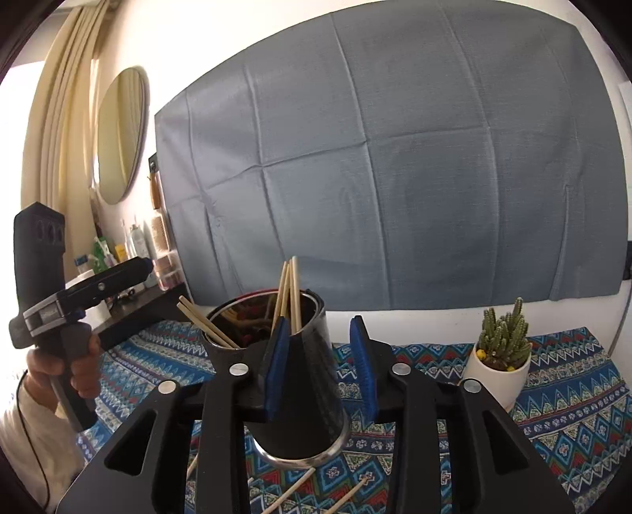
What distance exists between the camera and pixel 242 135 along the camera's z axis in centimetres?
43.7

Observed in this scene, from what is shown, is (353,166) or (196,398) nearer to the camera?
(196,398)

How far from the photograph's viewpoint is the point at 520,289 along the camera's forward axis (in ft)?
1.051

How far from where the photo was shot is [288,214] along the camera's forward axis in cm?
45.3

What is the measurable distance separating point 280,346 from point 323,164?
36.5 cm

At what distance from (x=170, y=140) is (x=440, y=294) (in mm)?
748

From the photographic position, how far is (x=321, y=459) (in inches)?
7.34

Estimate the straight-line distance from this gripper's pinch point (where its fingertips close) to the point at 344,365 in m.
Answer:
0.240

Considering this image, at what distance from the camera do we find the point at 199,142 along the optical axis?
0.486 m

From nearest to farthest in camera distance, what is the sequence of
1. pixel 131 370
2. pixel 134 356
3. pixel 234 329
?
pixel 234 329 → pixel 131 370 → pixel 134 356

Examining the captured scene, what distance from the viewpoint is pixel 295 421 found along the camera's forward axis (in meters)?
0.168

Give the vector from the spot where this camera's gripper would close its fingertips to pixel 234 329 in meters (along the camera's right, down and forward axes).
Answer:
(-0.079, 0.027, 0.089)

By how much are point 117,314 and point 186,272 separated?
257 mm

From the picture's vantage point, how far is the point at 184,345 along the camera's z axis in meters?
0.448

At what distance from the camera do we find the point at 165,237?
2.030ft

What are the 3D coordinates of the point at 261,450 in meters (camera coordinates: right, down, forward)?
(-0.058, 0.203, 0.202)

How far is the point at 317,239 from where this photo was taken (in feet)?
1.470

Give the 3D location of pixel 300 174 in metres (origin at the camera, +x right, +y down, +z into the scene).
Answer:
(-0.026, -0.160, 0.417)

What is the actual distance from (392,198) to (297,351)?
304 mm

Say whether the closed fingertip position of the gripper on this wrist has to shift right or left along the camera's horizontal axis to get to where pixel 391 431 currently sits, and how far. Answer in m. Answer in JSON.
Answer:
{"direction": "right", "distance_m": 0.082}

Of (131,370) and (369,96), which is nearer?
(369,96)

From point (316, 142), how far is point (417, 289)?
0.314 metres

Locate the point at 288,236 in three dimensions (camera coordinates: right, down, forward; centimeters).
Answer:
(-5.1, -5.2, 46.9)

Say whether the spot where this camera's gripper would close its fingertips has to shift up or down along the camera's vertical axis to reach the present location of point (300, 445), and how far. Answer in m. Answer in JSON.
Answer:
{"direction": "down", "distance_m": 0.130}

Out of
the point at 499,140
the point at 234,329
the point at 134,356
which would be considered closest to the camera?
the point at 234,329

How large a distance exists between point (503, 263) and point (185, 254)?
0.758m
